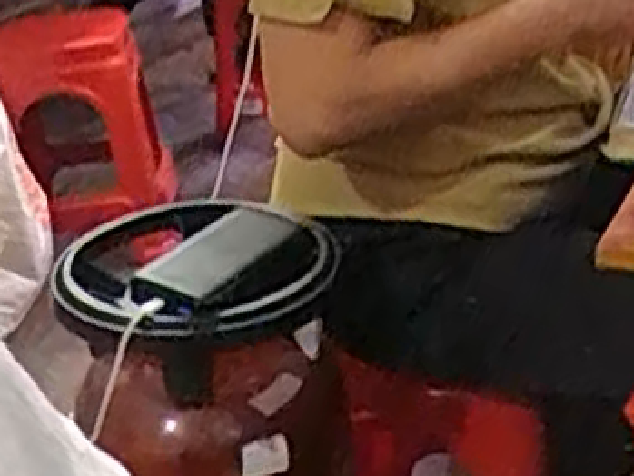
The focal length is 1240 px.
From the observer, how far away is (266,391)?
1006mm

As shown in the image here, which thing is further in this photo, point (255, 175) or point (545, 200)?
point (255, 175)

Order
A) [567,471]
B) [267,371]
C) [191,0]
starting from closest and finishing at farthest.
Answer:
[267,371], [567,471], [191,0]

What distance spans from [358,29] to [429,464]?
2.026ft

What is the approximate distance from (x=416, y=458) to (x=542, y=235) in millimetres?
386

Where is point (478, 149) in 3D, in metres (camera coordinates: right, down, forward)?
(0.133, -0.073, 1.036)

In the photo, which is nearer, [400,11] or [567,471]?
[400,11]

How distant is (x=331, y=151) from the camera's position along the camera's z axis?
39.68 inches

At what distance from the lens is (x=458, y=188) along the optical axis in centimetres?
104.8

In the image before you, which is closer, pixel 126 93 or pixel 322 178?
pixel 322 178

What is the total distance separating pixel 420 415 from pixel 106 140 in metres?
1.12

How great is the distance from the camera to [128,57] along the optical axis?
2.30 m

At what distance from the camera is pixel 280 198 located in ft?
3.70

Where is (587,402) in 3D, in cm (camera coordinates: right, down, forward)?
(24.9, 15.2, 116.8)

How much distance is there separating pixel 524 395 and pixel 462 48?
44.2cm

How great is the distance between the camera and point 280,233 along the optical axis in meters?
1.03

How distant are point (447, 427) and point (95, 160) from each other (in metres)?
1.17

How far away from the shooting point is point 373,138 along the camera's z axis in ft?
3.23

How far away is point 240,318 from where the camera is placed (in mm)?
917

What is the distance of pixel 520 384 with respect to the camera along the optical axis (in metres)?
1.22

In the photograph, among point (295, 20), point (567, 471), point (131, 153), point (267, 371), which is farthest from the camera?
point (131, 153)

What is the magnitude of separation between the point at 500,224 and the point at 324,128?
0.671ft

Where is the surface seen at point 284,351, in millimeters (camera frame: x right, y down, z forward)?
(-26, 90, 984)
